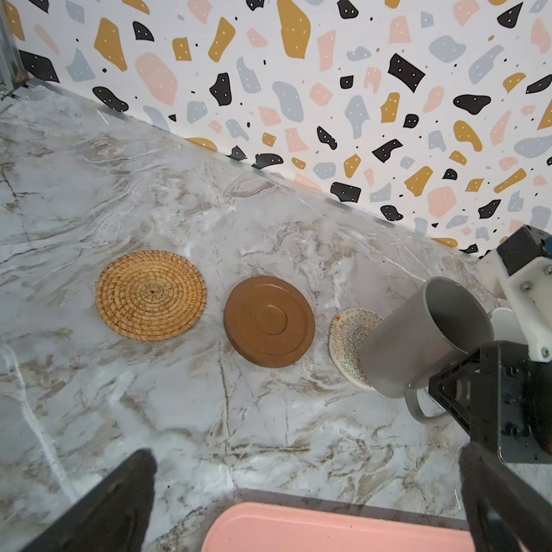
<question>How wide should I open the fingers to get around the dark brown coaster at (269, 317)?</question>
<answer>4.2 inches</answer>
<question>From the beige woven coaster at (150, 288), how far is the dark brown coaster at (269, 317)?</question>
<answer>5.3 inches</answer>
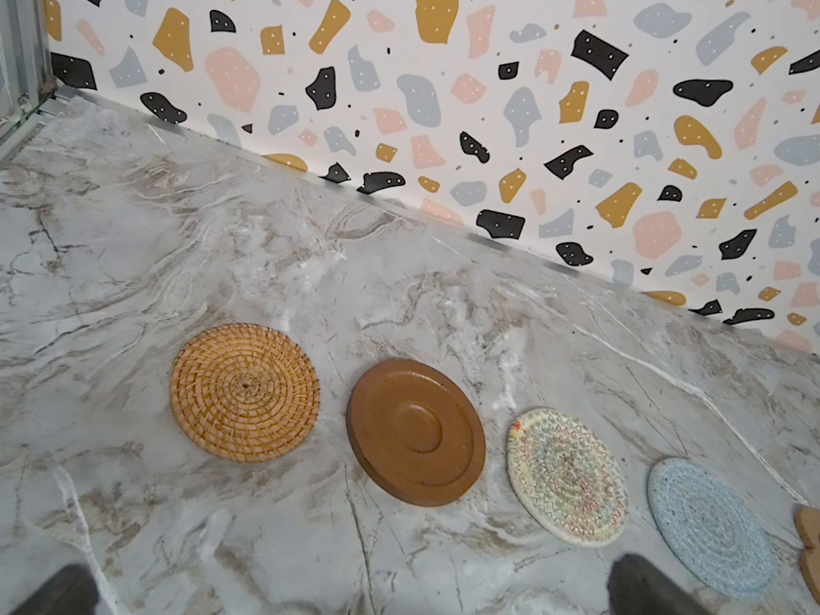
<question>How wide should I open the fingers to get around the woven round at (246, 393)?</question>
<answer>4.1 inches</answer>
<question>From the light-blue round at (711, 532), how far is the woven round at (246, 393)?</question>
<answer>15.3 inches</answer>
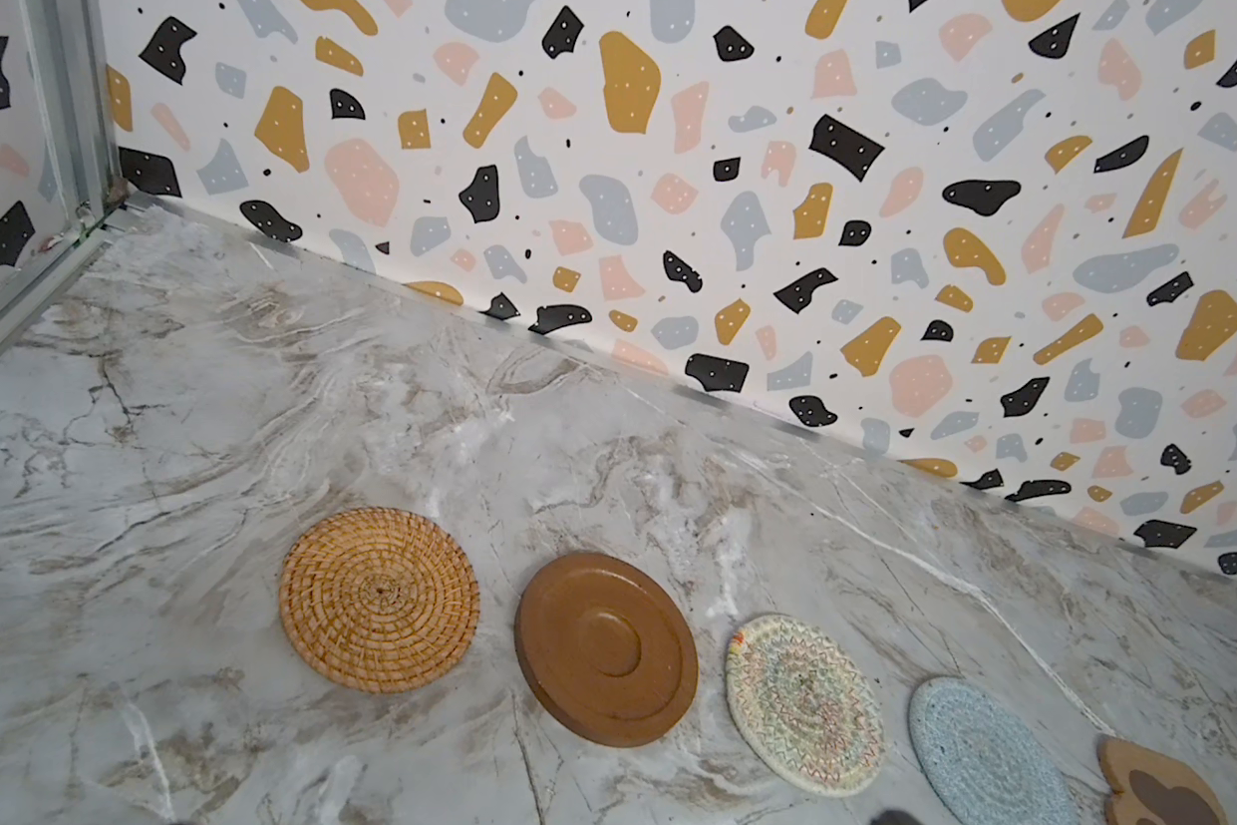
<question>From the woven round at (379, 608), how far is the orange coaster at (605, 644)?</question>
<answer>5.1 inches</answer>
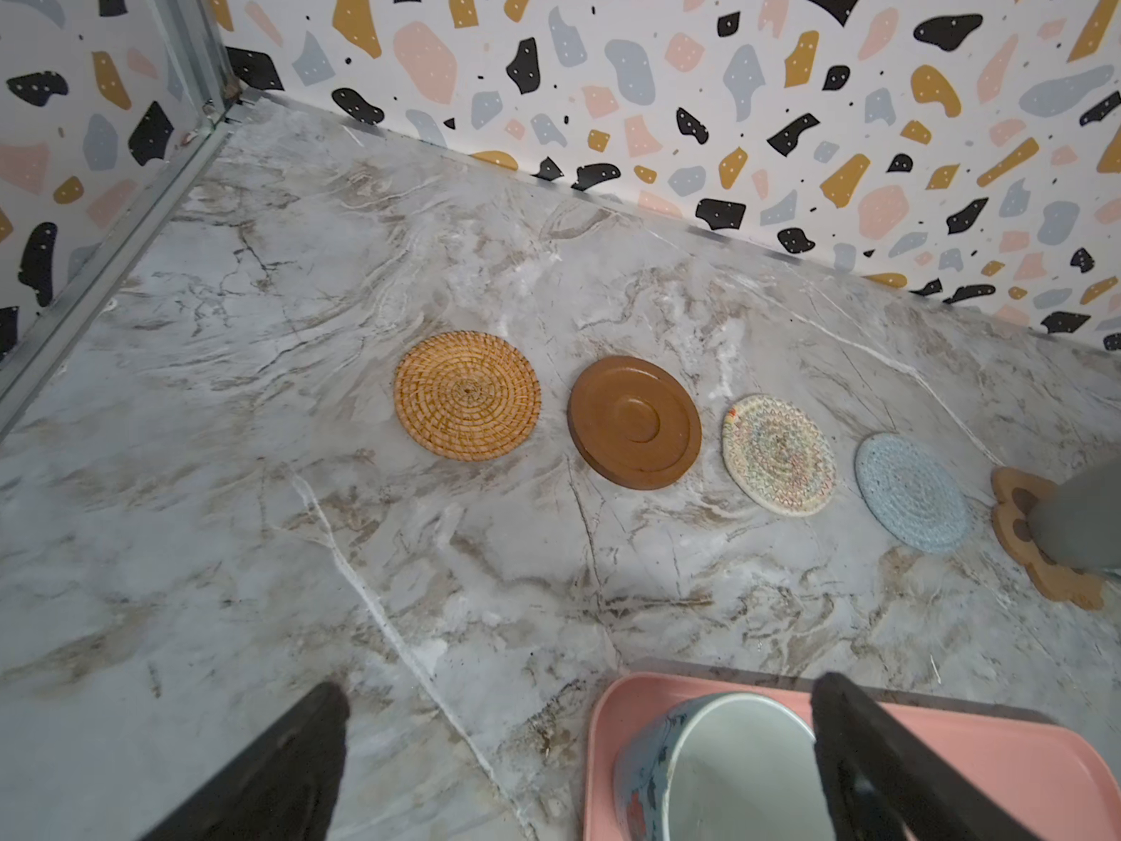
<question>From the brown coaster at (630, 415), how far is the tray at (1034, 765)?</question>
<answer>14.4 inches</answer>
